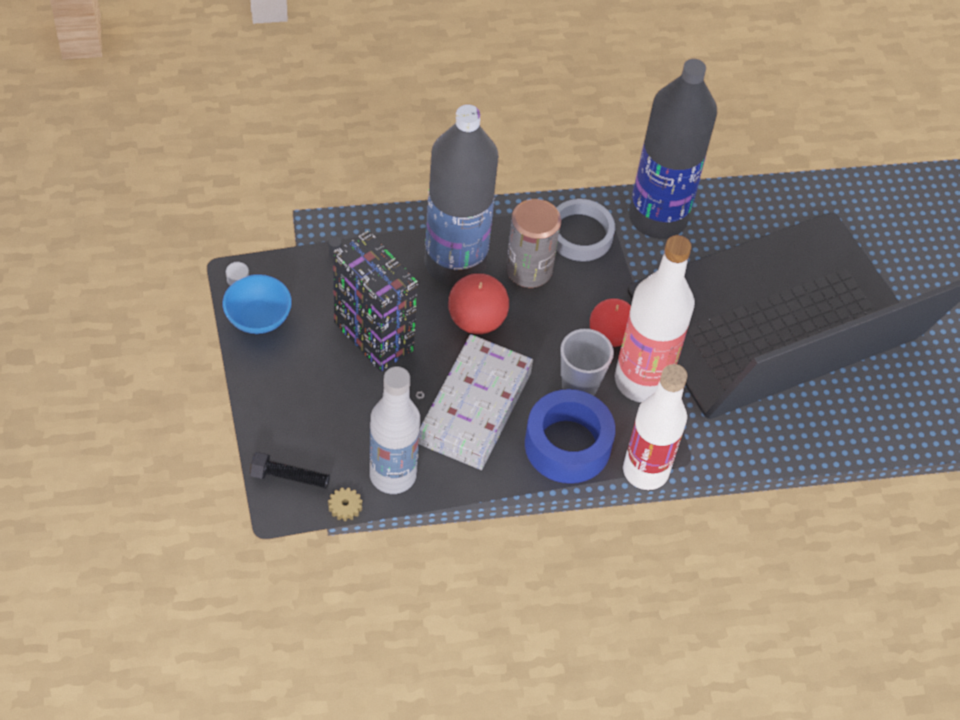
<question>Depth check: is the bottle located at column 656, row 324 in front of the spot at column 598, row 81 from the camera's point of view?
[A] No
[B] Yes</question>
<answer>B</answer>
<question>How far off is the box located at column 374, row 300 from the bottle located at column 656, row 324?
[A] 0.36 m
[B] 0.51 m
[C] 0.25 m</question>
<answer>A</answer>
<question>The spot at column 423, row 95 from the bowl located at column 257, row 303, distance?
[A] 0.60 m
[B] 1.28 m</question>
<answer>B</answer>
